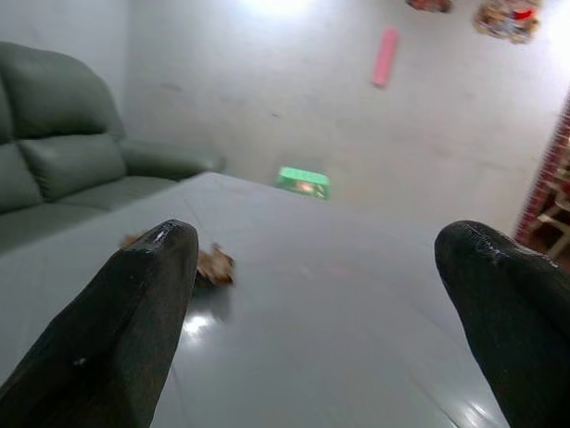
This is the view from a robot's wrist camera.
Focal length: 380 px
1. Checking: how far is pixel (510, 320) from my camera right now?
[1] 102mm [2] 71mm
2
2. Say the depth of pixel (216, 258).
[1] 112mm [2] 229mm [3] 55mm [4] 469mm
4
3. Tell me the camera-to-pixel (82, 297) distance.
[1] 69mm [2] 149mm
1
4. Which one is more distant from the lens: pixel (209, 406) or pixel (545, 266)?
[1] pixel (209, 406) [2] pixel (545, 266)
1
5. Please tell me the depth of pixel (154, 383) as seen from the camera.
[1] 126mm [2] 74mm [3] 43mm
2
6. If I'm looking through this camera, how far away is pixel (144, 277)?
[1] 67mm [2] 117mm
1
